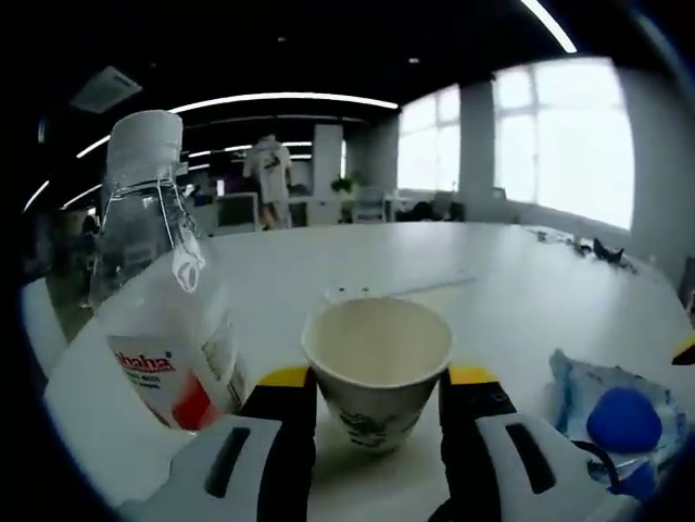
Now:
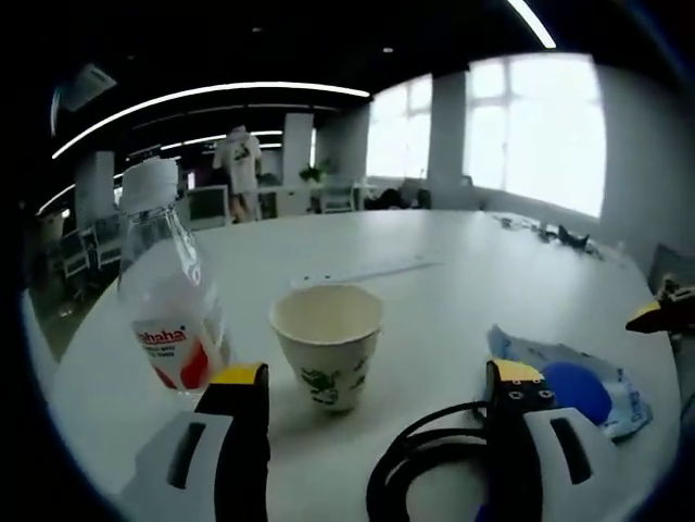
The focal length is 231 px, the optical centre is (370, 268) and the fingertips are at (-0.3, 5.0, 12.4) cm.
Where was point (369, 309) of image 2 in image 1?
[431, 332]
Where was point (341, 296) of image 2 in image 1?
[388, 313]
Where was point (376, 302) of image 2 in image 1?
[441, 323]
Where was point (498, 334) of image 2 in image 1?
[562, 359]
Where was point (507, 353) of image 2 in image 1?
[570, 379]
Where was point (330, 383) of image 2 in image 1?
[379, 427]
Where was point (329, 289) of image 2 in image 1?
[374, 304]
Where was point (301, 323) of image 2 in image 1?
[340, 349]
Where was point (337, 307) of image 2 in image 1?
[383, 327]
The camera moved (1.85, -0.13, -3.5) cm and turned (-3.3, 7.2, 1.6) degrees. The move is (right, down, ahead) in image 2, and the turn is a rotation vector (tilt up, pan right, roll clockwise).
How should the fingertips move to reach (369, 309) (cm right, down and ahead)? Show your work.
Match in image 1: (431, 332)
Lens distortion: small
With the camera's turn undone = (431, 332) rotated by (3.3, -7.2, -1.6) degrees = (402, 315)
Shift in x = 402 - 369 = 33 px
Pixels from centre = 402 - 370 = 32 px
Depth = (focal length · move right - pixels from centre · move ahead) / shift = (231 · 1.85 - 32 · (-3.5)) / 33 = (427.35 - (-112)) / 33 = 539.35 / 33 = 16.3 cm
Right of the camera = (x - centre x) · depth / focal length = (369 - 370) · 16.3 / 231 = -0.1 cm
Down from the camera = (y - centre y) · depth / focal length = (309 - 268) · 16.3 / 231 = 2.9 cm
Offset = (right, down, depth) - fingertips = (-0.1, 2.9, 16.3) - (-0.3, 5.0, 12.4) = (0.2, -2.1, 3.9) cm
Between the fingers? no
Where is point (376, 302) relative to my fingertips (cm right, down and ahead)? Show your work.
Match in image 1: (441, 323)
Lens distortion: too large to triangulate
Depth ≈ 15.7 cm
Right of the camera = (x - centre x) · depth / focal length = (376 - 370) · 15.7 / 231 = 0.4 cm
Down from the camera = (y - centre y) · depth / focal length = (302 - 268) · 15.7 / 231 = 2.3 cm
Offset = (right, down, depth) - fingertips = (0.4, 2.3, 15.7) - (-0.3, 5.0, 12.4) = (0.7, -2.7, 3.3) cm
Between the fingers? no
